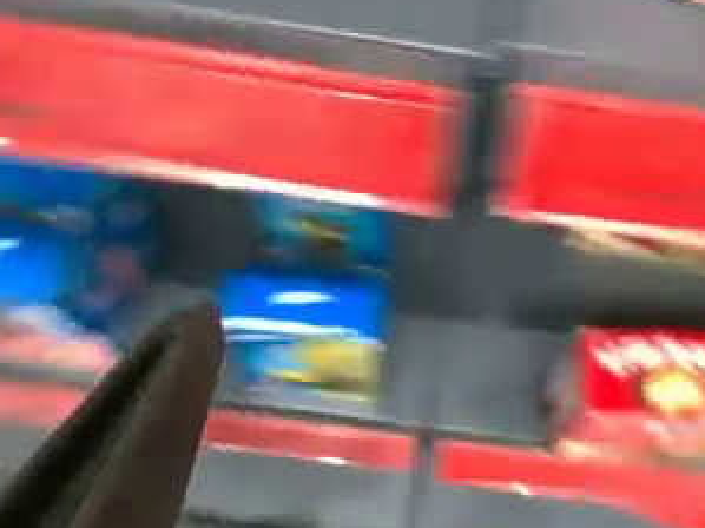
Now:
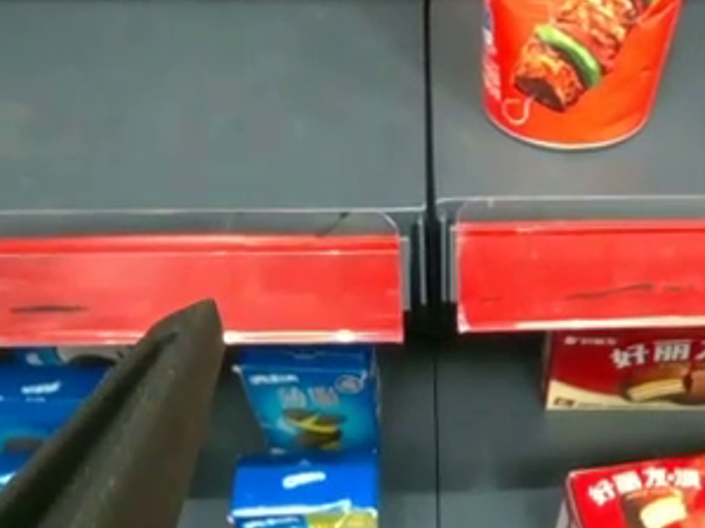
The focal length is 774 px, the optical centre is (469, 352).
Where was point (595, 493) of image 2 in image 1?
[605, 358]
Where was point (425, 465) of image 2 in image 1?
[436, 288]
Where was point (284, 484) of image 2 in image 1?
[284, 299]
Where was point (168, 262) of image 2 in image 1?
[158, 75]
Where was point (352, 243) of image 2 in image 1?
[384, 88]
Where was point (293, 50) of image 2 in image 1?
out of view
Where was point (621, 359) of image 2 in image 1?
hidden
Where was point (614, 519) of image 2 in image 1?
[622, 389]
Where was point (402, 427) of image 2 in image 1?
[414, 243]
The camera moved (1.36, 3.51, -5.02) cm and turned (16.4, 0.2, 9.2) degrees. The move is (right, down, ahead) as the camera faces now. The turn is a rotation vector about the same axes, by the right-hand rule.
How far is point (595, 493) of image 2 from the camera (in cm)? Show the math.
In image 1: (605, 358)
Lens distortion: small
Without the rotation = (605, 358) rotated by (-16.4, -0.2, -9.2) degrees = (625, 562)
Parallax in y = 562 - 493 = 69 px
Pixels from centre = 562 - 352 = 210 px
Depth = (focal length * move down - pixels from centre * move ahead) / parallax = (774 * 3.51 - 210 * (-5.02)) / 69 = (2716.74 - (-1054.2)) / 69 = 3770.94 / 69 = 54.7 cm
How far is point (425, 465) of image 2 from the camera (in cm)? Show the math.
In image 1: (436, 288)
Lens distortion: small
Without the rotation = (436, 288) rotated by (-16.4, -0.2, -9.2) degrees = (441, 517)
Parallax in y = 517 - 465 = 52 px
Pixels from centre = 517 - 352 = 165 px
Depth = (focal length * move down - pixels from centre * move ahead) / parallax = (774 * 3.51 - 165 * (-5.02)) / 52 = (2716.74 - (-828.3)) / 52 = 3545.04 / 52 = 68.2 cm
